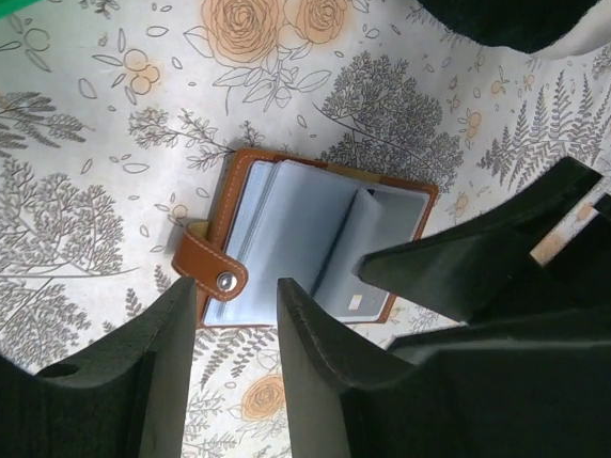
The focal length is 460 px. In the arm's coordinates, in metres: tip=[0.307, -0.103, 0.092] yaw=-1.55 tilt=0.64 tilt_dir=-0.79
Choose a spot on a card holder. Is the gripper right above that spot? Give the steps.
Card holder: at (203, 262)
Going straight down, the gripper lands at: (157, 197)
Gap right in the picture ≈ 0.014 m
Gap up in the picture ≈ -0.029 m
Picture right, in the arm's axes = (cos(yaw), sin(yaw)) = (cos(-1.55), sin(-1.55)) = (0.021, -1.000)
Picture up, in the arm's axes = (-sin(yaw), cos(yaw)) = (1.000, 0.021)
Move = gap right × picture right + gap up × picture up = 0.014 × (0.021, -1.000) + (-0.029) × (1.000, 0.021) = (-0.029, -0.015) m
New position = tip + move = (0.307, -0.103) + (-0.029, -0.015) = (0.278, -0.118) m
Length of the move = √((-0.029)² + (-0.015)²) = 0.033 m
Lined up (within 0.02 m)? 0.033 ≥ 0.02, so no
